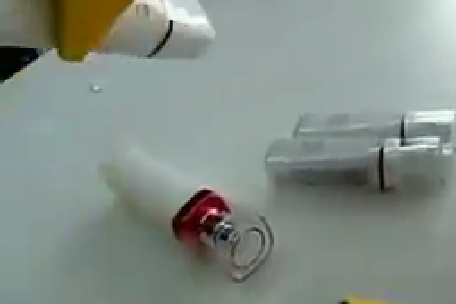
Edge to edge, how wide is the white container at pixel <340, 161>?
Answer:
Probably around 31mm.
